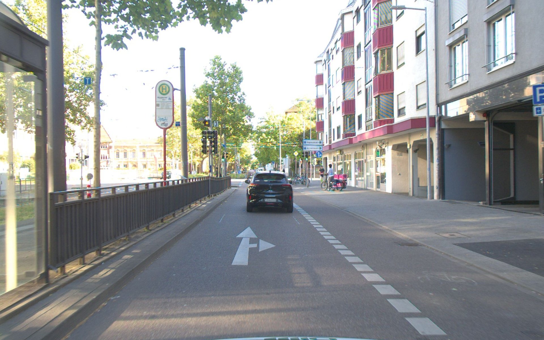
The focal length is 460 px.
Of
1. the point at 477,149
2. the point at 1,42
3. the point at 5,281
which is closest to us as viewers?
the point at 1,42

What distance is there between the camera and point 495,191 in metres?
18.1

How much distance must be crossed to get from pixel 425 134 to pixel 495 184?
5.77m

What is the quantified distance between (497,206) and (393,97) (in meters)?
12.8

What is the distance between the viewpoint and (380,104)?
28.9m

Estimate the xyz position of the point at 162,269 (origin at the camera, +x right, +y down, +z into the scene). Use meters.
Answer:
(-1.68, 1.44, 6.78)

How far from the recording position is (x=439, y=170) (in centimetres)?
2147

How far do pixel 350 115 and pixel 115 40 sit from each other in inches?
1272

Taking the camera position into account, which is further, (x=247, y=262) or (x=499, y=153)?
(x=499, y=153)

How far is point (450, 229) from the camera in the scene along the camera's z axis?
11.4 meters

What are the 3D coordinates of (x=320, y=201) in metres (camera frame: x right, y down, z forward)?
(2.20, 1.62, 22.63)

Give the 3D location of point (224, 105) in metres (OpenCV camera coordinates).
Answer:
(-3.82, -4.36, 33.83)

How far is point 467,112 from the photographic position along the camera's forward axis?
18.6 m

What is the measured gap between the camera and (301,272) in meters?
6.77

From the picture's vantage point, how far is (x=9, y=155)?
434 cm

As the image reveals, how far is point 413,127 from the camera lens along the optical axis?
22.4 meters

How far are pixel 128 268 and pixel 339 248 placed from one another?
437 cm

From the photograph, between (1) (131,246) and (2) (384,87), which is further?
(2) (384,87)

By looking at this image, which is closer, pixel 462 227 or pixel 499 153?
pixel 462 227

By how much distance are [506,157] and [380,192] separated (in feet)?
38.0

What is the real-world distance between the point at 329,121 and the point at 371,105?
768 inches

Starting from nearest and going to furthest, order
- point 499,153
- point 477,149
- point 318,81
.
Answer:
point 499,153, point 477,149, point 318,81

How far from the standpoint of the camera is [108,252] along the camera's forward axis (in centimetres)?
702
